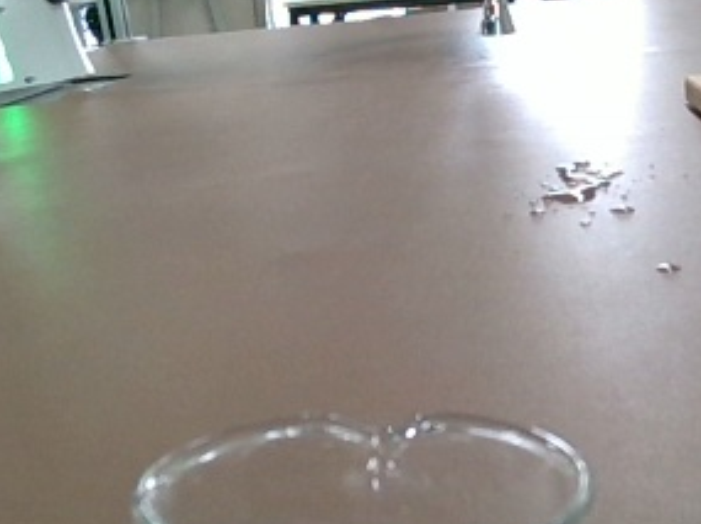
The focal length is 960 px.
what is distance of point (414, 242) to the camera
(Unit: cm) Use a full sentence.
=> Along the camera's viewing axis, point (414, 242) is 41.3 cm out.
Compare the depth of point (372, 104) and point (345, 225). Which is farther? Use a full sentence.
=> Measured from the camera, the farther of point (372, 104) and point (345, 225) is point (372, 104).
Judging from the image, how far is point (11, 259) from point (284, 498)? (Unit: cm) Use a full sentence.
=> As the crow flies, point (11, 259) to point (284, 498) is 30.4 cm.
From where this photo was taken, how far away is point (284, 498)? (Unit: cm) Use a full sentence.
=> As far as I can tell, point (284, 498) is 20.0 cm from the camera.
How far into the scene is point (399, 207), counting from the camera? (Unit: cm) Use a full sentence.
=> The estimated depth of point (399, 207) from the camera is 46.9 cm.
Tell me the distance between the camera and point (11, 259). (Unit: cm) Use a full sentence.
=> Point (11, 259) appears at a camera distance of 46.4 cm.
please estimate depth for point (234, 510)
(Unit: cm) Use a full sentence.
=> As far as I can tell, point (234, 510) is 18.7 cm from the camera.
